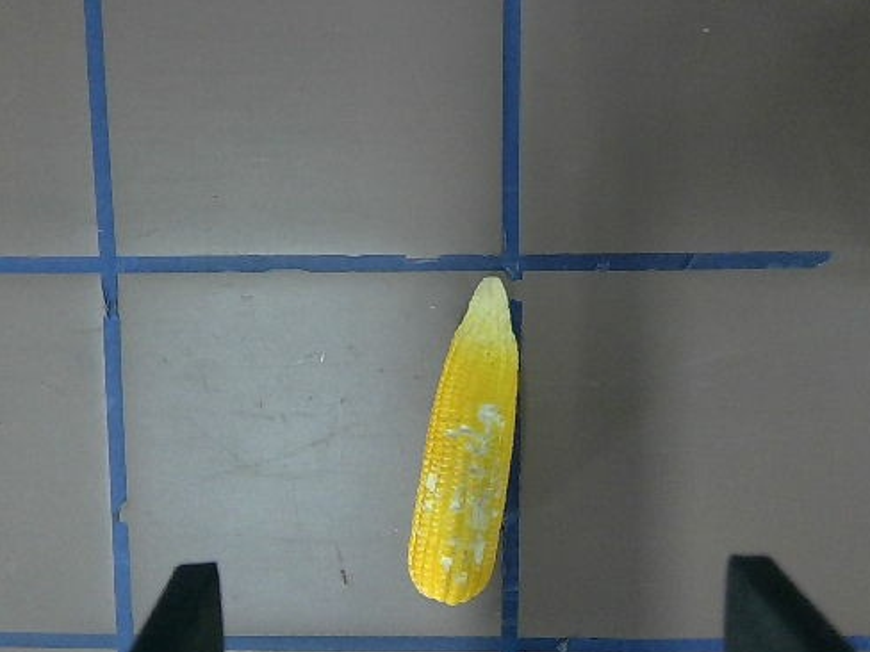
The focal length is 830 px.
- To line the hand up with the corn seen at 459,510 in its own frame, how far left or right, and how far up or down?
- 1.7 cm right and 10.1 cm down.
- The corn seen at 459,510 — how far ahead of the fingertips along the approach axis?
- 28.6 cm.
